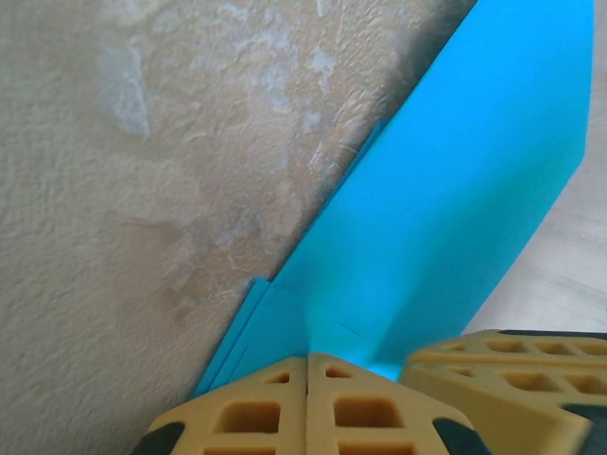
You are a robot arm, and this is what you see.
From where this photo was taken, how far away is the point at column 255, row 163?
70 millimeters
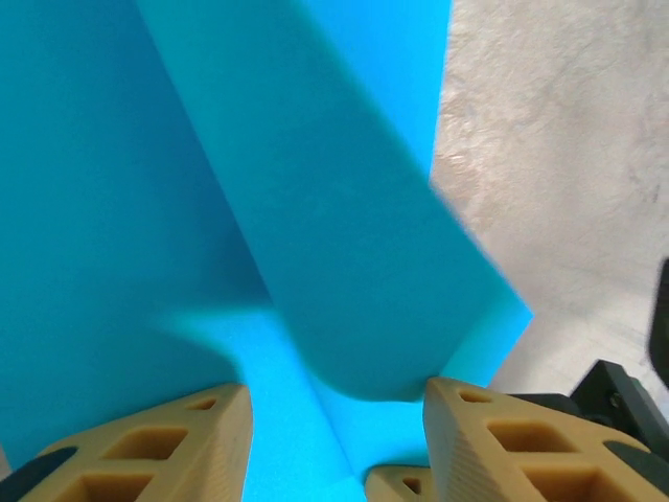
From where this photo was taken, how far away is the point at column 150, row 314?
75 millimeters
